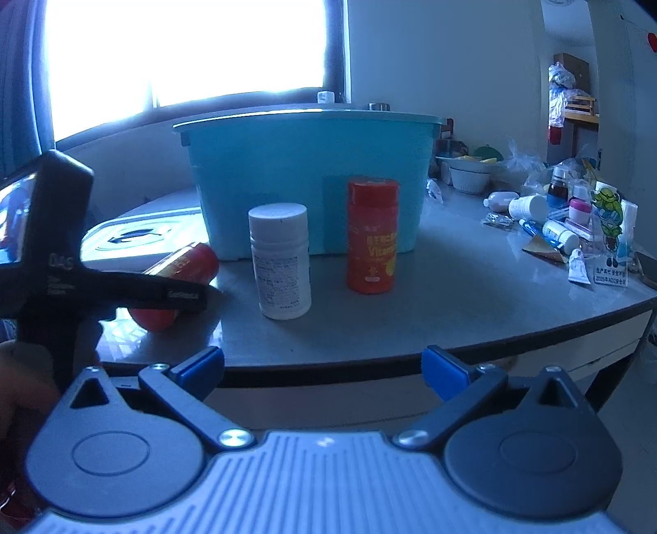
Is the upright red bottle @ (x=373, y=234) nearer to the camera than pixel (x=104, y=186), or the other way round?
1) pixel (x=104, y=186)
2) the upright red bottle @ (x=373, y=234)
2

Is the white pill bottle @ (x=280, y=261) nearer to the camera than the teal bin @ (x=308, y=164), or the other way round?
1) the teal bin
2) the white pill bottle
2

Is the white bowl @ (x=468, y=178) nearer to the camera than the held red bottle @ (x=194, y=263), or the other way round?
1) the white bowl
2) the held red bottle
2

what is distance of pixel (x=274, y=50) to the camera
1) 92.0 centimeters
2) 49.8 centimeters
1

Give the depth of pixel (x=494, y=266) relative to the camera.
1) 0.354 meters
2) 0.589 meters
1

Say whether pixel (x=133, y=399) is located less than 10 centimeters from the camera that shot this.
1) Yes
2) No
1

